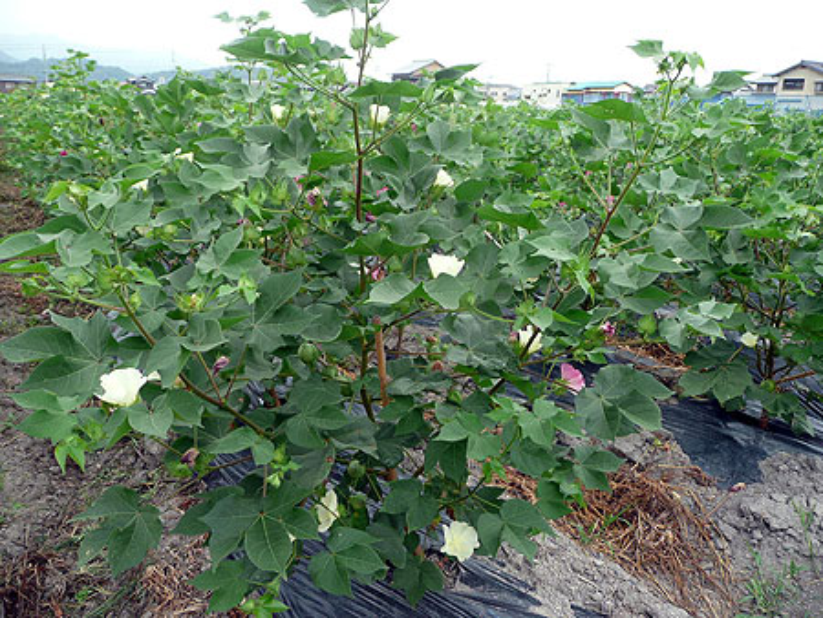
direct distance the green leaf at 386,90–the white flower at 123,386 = 571 mm
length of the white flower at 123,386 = 85 mm
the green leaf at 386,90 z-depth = 1225 mm
